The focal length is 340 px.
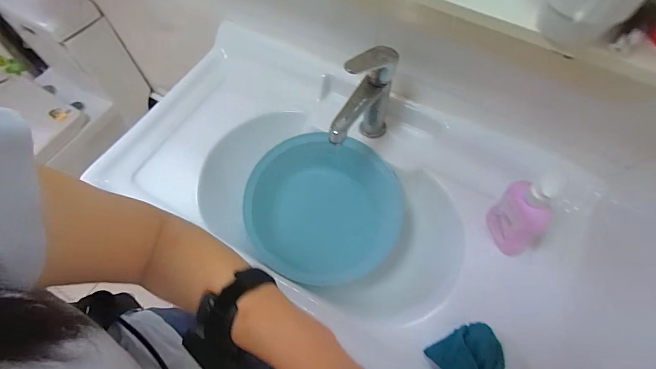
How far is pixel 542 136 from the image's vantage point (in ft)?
1.867

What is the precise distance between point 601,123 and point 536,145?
0.301 ft

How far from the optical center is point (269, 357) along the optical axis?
0.888 ft

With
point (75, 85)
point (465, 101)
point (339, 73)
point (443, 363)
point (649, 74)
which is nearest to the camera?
point (649, 74)

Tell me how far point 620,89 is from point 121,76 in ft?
4.754

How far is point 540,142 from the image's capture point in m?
0.575

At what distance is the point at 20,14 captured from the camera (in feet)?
3.478

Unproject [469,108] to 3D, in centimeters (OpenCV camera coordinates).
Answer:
(25.4, -13.6, 60.7)

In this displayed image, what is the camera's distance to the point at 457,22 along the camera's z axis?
1.658 ft

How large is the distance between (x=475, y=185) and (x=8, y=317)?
64.0cm

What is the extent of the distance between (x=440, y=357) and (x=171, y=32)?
51.39 inches

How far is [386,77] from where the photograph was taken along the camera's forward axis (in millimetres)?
530

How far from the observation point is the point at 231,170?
27.08 inches

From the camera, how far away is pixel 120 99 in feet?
4.232

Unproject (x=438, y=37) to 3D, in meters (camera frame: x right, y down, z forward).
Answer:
(0.174, -0.232, 0.535)

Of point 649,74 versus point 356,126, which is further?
point 356,126

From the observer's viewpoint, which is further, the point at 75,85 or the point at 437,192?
the point at 75,85

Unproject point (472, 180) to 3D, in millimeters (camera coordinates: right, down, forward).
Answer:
(271, -7, 636)

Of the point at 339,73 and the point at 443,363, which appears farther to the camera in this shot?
the point at 339,73

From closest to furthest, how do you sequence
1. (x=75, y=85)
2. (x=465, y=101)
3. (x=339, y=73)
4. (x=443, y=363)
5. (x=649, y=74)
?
(x=649, y=74) → (x=443, y=363) → (x=465, y=101) → (x=339, y=73) → (x=75, y=85)

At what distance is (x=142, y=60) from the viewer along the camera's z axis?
1.327 m

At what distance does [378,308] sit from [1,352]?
51.5 centimetres

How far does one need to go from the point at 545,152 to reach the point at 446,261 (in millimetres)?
250
